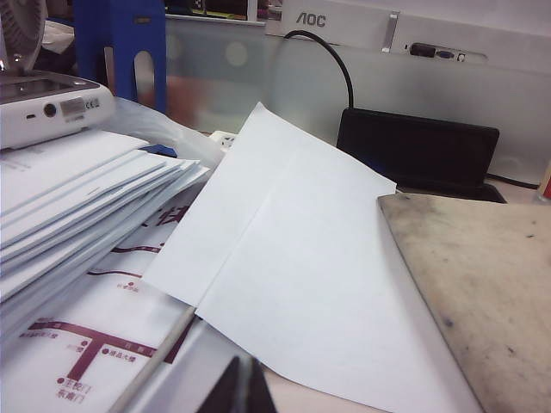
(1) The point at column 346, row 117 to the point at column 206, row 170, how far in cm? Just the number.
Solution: 26.6
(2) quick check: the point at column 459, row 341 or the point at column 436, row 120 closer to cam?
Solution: point at column 459, row 341
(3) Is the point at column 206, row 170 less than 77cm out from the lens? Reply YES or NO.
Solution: YES.
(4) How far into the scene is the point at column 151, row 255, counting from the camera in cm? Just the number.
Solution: 32.2
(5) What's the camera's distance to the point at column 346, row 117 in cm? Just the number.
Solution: 58.5
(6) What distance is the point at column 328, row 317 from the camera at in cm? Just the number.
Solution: 31.8
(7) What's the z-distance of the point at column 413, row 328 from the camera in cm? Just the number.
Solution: 31.7
